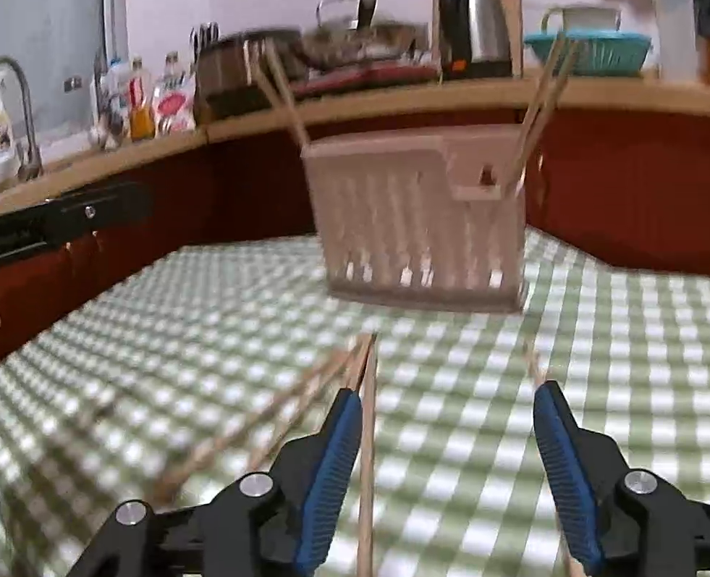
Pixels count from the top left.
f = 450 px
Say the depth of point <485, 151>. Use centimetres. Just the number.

34.9

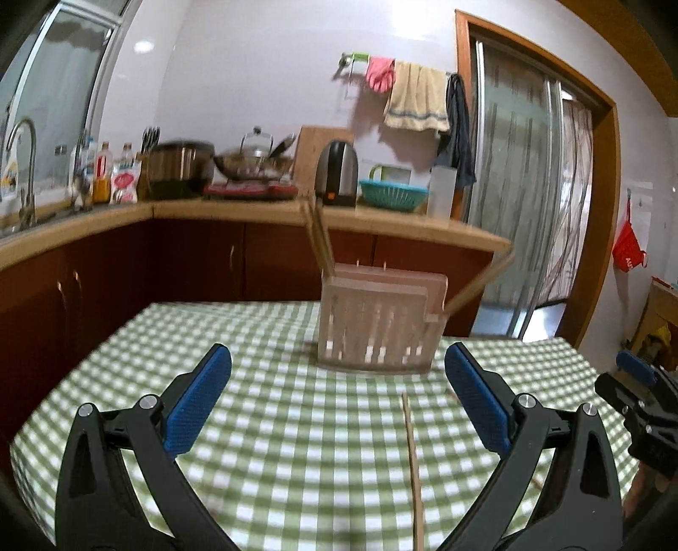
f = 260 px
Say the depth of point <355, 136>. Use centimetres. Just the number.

111.8

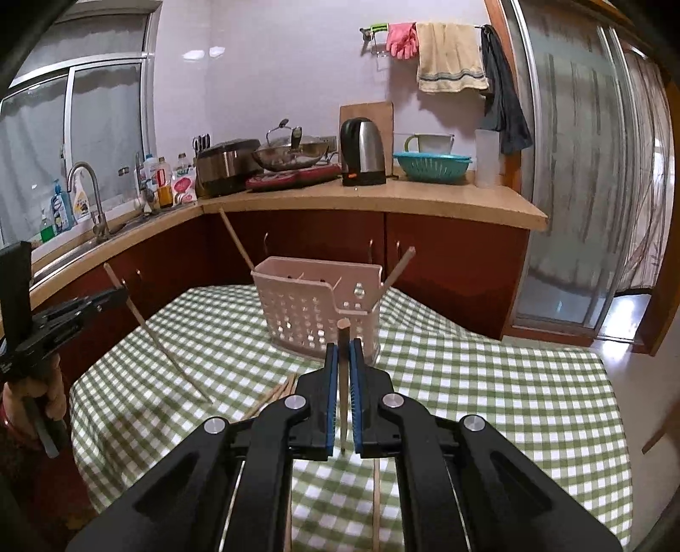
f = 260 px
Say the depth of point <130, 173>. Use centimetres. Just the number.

98.8

